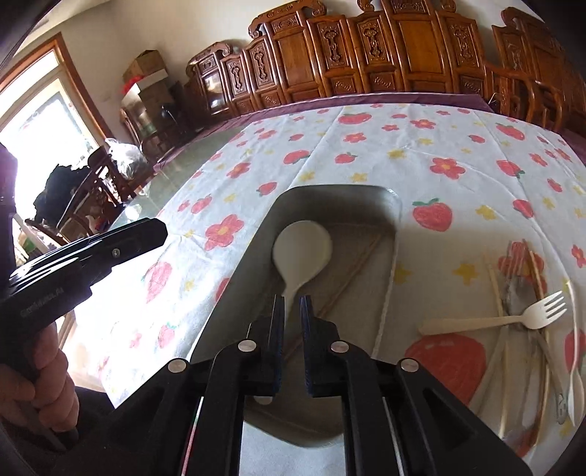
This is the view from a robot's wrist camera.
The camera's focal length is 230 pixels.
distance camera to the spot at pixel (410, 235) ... 21cm
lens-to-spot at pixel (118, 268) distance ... 38cm
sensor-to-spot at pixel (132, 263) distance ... 37cm
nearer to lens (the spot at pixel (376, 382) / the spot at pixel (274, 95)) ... the spot at pixel (376, 382)
